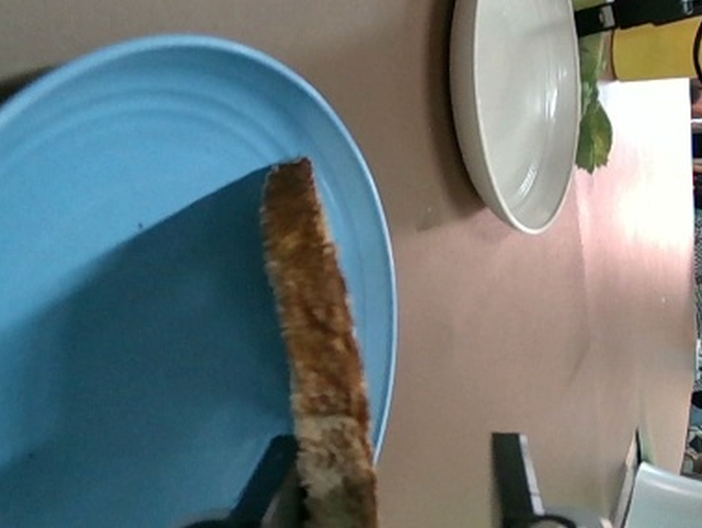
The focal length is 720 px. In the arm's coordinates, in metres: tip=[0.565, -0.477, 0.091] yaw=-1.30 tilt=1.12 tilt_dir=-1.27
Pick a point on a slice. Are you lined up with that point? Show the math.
Slice: pixel (320, 396)
Spot straight below the gripper: (110, 414)
Error right in the picture ≈ -0.013 m (as if seen from straight overhead; perspective puts the point's pixel right of the landing spot)
Error up in the picture ≈ 0.020 m
Picture right, in the arm's axes = (cos(yaw), sin(yaw)) = (cos(-1.30), sin(-1.30)) = (0.267, -0.964)
Picture up, in the arm's axes = (-sin(yaw), cos(yaw)) = (0.964, 0.267)
Move = error right × picture right + error up × picture up = -0.013 × (0.267, -0.964) + 0.020 × (0.964, 0.267) = (0.016, 0.018) m
Target = tip + move = (0.565, -0.477) + (0.016, 0.018) = (0.581, -0.459) m
Distance to move = √(0.016² + 0.018²) = 0.024 m
Lined up (within 0.02 m)? 0.024 ≥ 0.02, so no
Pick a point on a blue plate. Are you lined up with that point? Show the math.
Blue plate: pixel (69, 305)
Spot straight below the gripper: (110, 414)
Error right in the picture ≈ -0.012 m
Error up in the picture ≈ 0.033 m
Picture right, in the arm's axes = (cos(yaw), sin(yaw)) = (cos(-1.30), sin(-1.30)) = (0.267, -0.964)
Picture up, in the arm's axes = (-sin(yaw), cos(yaw)) = (0.964, 0.267)
Move = error right × picture right + error up × picture up = -0.012 × (0.267, -0.964) + 0.033 × (0.964, 0.267) = (0.029, 0.020) m
Target = tip + move = (0.565, -0.477) + (0.029, 0.020) = (0.594, -0.457) m
Distance to move = √(0.029² + 0.020²) = 0.035 m
Lined up (within 0.02 m)? 0.035 ≥ 0.02, so no
